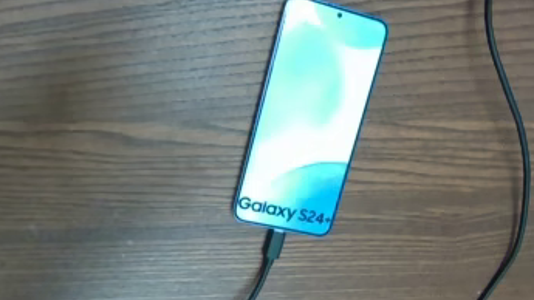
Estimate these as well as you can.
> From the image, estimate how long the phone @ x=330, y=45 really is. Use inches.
6.2 inches
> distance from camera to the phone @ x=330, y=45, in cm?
34.0 centimetres
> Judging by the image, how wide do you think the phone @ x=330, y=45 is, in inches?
2.9 inches
